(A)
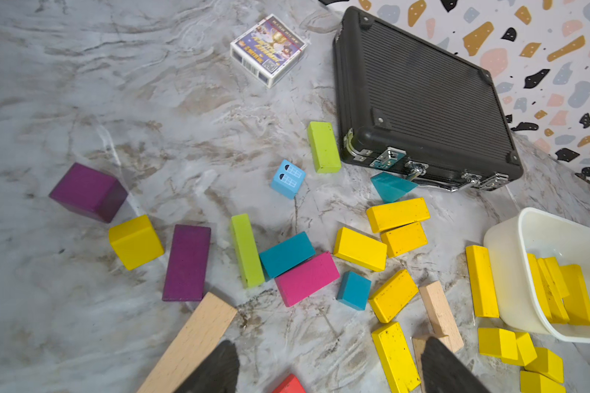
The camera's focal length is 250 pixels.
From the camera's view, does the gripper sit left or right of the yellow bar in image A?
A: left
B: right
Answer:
A: left
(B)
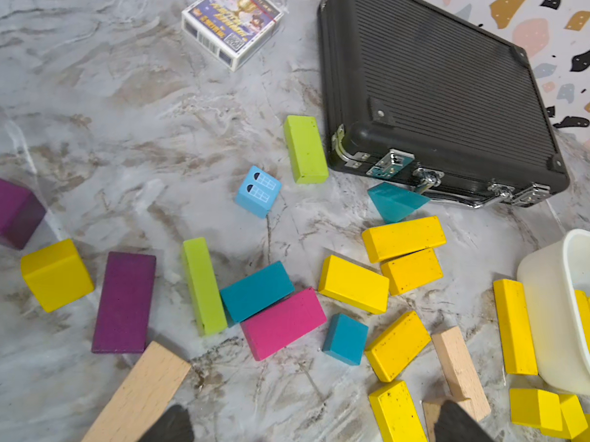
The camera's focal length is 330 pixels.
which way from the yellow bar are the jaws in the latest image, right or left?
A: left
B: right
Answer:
A: left
